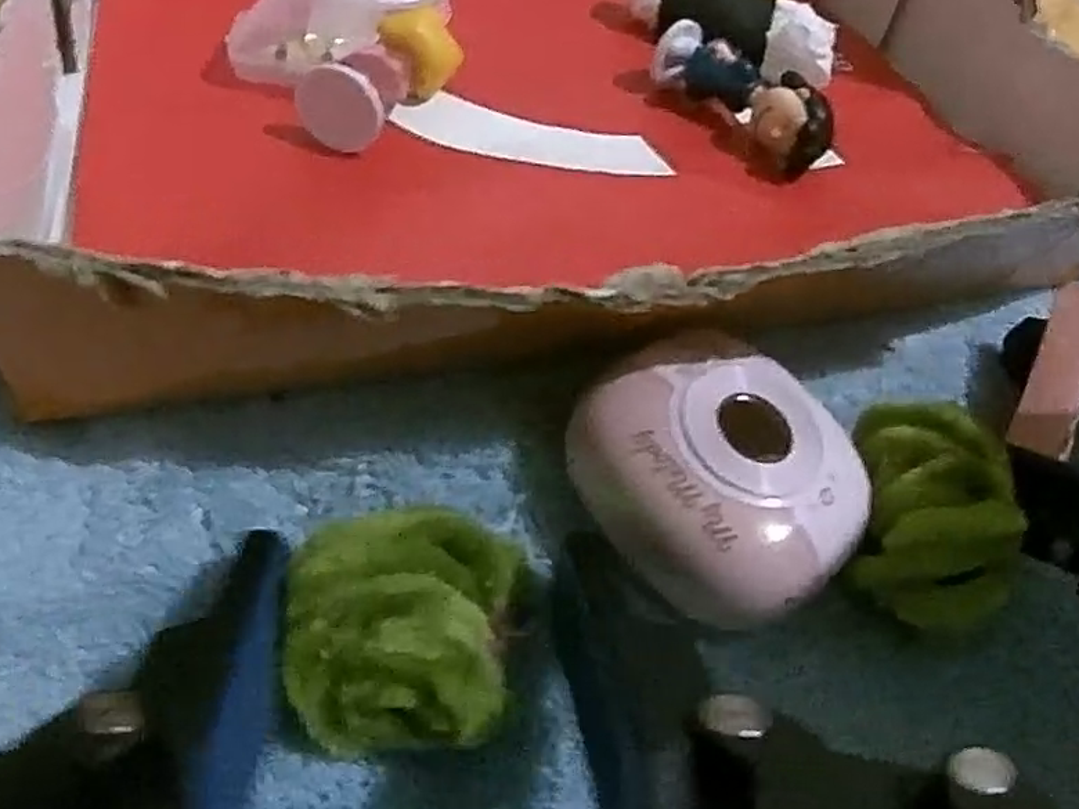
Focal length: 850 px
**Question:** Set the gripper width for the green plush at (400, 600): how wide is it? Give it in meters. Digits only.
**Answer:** 0.029

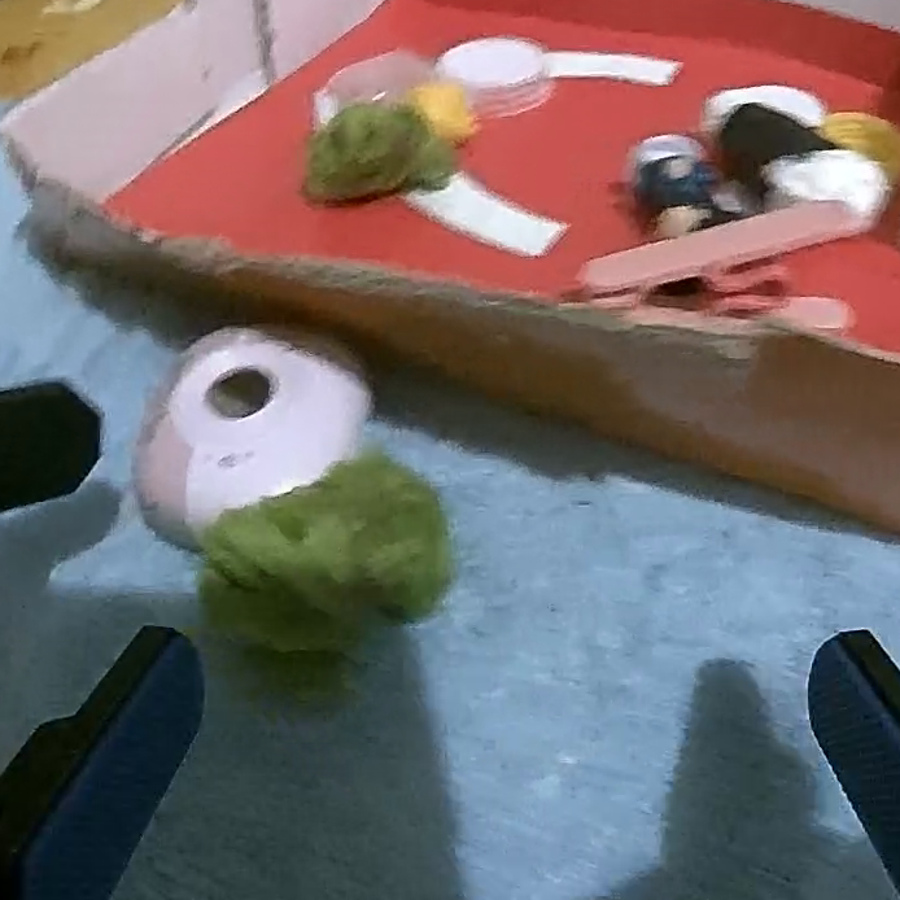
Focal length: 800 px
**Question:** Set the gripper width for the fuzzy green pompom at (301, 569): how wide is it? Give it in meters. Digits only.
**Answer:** 0.026

